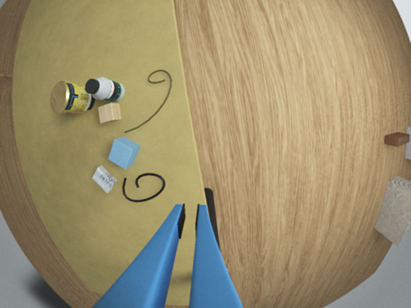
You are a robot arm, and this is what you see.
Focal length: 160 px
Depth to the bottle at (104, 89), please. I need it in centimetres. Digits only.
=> 27
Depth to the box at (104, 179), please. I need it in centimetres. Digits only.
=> 37
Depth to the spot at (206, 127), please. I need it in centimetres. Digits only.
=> 101
